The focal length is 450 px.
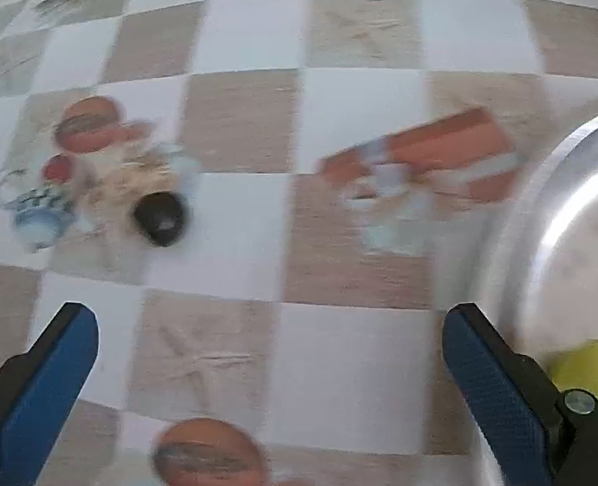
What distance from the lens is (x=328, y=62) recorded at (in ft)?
0.753

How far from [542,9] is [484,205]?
0.140m

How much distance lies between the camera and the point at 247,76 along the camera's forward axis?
23.5 cm

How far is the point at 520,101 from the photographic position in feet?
0.672

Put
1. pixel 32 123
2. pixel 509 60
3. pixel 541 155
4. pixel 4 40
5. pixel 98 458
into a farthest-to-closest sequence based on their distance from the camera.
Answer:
pixel 4 40 → pixel 32 123 → pixel 509 60 → pixel 98 458 → pixel 541 155

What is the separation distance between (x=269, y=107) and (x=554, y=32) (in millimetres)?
175

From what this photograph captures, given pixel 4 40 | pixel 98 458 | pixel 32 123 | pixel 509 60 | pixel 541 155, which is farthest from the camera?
pixel 4 40

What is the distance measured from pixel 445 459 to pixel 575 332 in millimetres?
77

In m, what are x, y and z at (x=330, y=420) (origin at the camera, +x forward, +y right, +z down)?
(0.179, 0.014, 0.074)

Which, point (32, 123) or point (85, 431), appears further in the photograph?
point (32, 123)

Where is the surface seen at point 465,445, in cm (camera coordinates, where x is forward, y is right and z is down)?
(16.6, 6.9, 8.5)

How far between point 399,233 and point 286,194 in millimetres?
56

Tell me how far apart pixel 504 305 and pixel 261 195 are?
12.1cm

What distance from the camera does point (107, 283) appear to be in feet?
0.704

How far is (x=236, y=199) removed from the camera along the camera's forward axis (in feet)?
0.709

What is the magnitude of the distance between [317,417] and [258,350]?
3.9 centimetres

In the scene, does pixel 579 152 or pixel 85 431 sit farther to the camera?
pixel 85 431

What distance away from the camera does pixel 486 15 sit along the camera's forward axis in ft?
0.735

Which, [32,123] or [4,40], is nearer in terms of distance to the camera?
[32,123]

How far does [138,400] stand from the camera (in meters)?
0.193

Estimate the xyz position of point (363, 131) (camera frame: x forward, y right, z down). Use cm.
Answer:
(21.4, 3.2, -5.4)

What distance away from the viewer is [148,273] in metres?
0.213

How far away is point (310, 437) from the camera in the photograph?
17.8 centimetres
